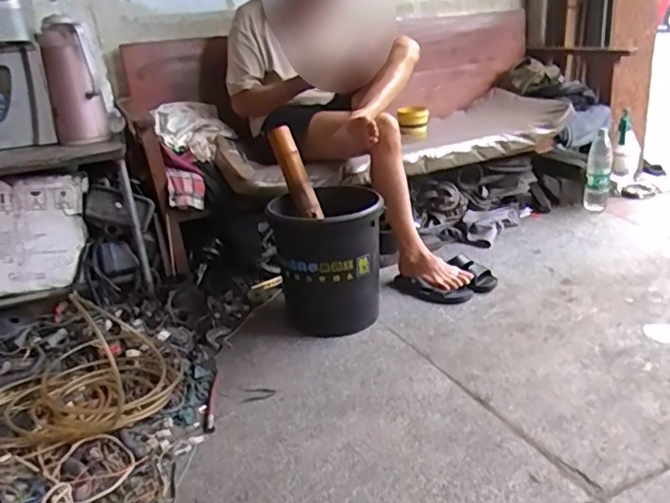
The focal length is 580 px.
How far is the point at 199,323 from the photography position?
160.8 cm

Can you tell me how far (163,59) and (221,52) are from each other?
0.820ft

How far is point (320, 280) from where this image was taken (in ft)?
5.10

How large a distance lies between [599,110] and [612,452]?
192.3cm

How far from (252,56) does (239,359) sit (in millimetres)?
1194

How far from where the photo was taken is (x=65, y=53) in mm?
1743

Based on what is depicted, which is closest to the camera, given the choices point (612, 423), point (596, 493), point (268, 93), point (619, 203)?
point (596, 493)

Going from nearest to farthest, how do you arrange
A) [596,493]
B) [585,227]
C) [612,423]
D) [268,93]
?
[596,493]
[612,423]
[268,93]
[585,227]

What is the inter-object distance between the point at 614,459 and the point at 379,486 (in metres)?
0.45

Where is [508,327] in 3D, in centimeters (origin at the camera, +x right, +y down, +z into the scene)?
(47.2, 20.6, 157.8)

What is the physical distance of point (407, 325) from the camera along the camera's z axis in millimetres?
1630

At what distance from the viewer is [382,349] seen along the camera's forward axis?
1.53 metres

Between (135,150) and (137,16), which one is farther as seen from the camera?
(137,16)

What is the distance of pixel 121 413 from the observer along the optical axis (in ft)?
4.08

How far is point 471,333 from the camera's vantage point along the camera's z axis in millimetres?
1568

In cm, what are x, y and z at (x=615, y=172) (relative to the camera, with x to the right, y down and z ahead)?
(127.9, -36.0, 265.6)

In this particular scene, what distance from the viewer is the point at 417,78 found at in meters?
2.72

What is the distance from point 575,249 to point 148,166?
1505 millimetres

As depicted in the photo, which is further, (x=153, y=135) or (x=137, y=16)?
(x=137, y=16)

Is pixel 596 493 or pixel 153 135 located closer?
pixel 596 493

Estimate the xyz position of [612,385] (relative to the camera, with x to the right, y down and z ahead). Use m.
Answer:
(0.627, 0.302, 1.314)

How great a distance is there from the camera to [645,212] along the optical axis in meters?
2.47

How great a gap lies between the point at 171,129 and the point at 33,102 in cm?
45.9
